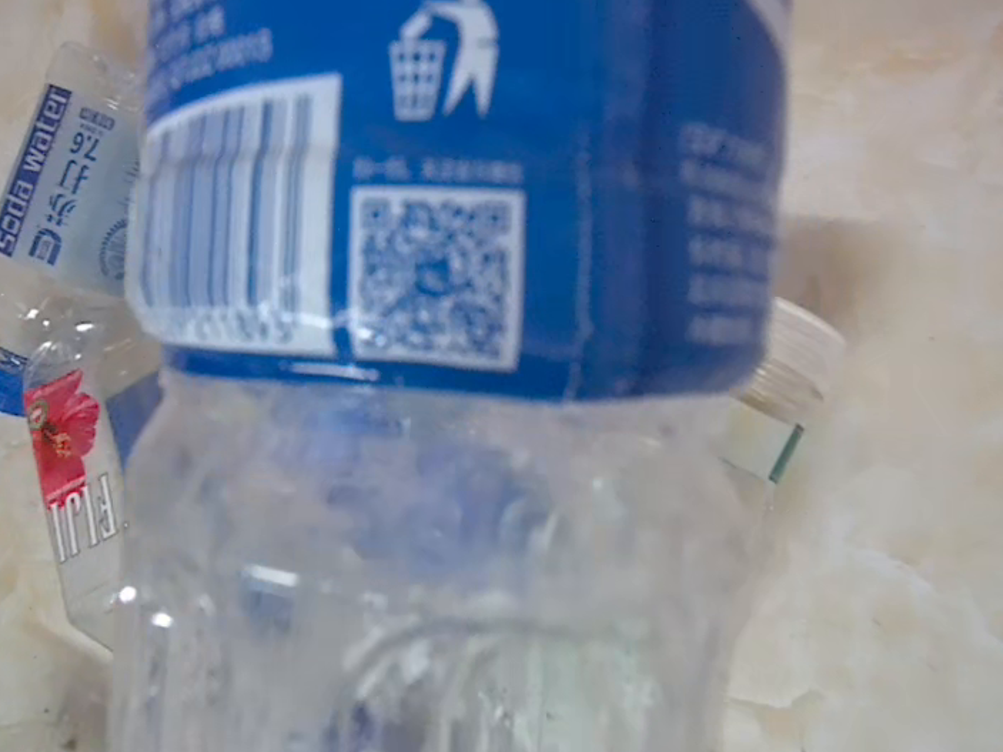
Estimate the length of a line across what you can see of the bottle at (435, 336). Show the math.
Real span ~ 4.8 cm
Edges: (139, 314), (756, 361)
Span in pixels = sqrt((756 - 139)**2 + (361 - 314)**2) = 619 px
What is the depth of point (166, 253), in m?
0.075
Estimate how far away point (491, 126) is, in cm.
6.5
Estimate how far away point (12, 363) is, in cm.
44.3
